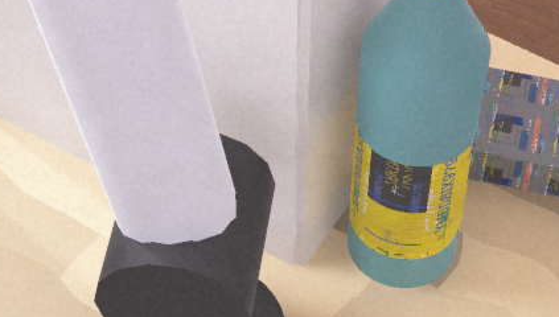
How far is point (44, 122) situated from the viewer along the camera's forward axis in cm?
115.2

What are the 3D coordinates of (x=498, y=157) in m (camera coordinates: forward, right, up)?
(1.117, 0.180, 0.001)

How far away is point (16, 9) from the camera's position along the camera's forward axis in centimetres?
105.2

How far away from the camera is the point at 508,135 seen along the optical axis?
3.701ft

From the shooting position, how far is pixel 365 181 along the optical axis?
3.292 ft

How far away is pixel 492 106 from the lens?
1.148m

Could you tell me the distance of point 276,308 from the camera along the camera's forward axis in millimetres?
1026

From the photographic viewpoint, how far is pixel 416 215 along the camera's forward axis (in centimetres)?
100.5

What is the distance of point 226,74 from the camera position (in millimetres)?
959

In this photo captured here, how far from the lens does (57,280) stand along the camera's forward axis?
1084 millimetres
